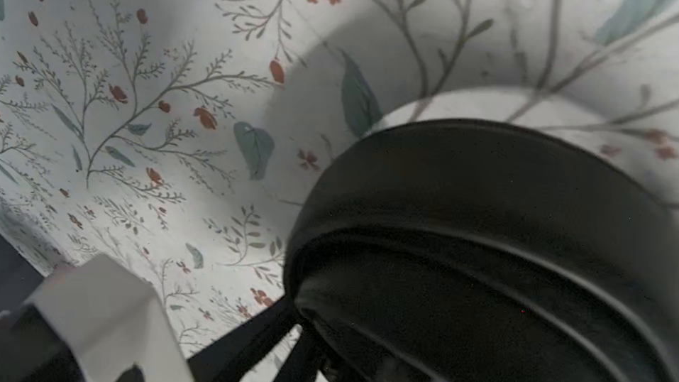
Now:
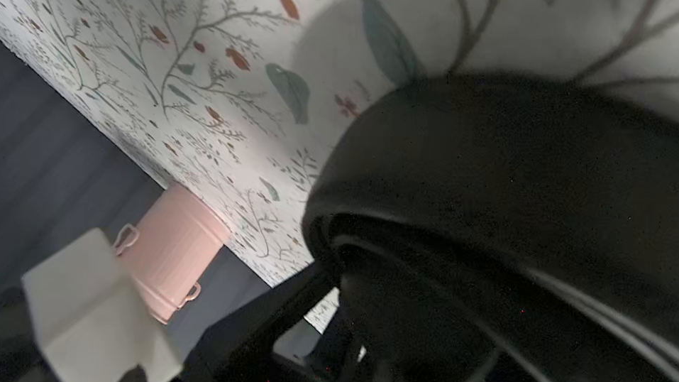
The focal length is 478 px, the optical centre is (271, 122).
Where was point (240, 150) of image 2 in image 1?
[172, 214]
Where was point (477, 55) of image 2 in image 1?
[430, 110]
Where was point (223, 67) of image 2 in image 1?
[186, 126]
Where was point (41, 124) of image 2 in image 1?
out of view
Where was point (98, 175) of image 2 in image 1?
out of view
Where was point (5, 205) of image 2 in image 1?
out of view
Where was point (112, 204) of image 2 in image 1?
out of view
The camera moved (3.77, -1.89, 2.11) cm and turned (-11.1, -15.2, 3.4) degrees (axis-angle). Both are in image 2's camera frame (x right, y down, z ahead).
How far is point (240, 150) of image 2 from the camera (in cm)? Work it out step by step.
Same point in image 1: (172, 214)
Lens distortion: small
Corrected for the turn = (172, 214) rotated by (11.1, 15.2, -3.4) degrees = (304, 121)
Disparity in x = 304 - 240 = 64 px
Pixels from centre = 304 - 271 = 33 px
Depth = (focal length * move right - pixels from centre * move ahead) / disparity = (478 * 3.77 - 33 * 2.11) / 64 = (1802.06 - 69.63) / 64 = 1732.43 / 64 = 27.1 cm
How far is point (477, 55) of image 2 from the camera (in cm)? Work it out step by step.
Same point in image 1: (430, 110)
Lens distortion: small
Corrected for the turn = (430, 110) rotated by (11.1, 15.2, -3.4) degrees = (592, -9)
Disparity in x = 592 - 477 = 115 px
Pixels from centre = 592 - 271 = 321 px
Depth = (focal length * move right - pixels from centre * move ahead) / disparity = (478 * 3.77 - 321 * 2.11) / 115 = (1802.06 - 677.31) / 115 = 1124.75 / 115 = 9.8 cm
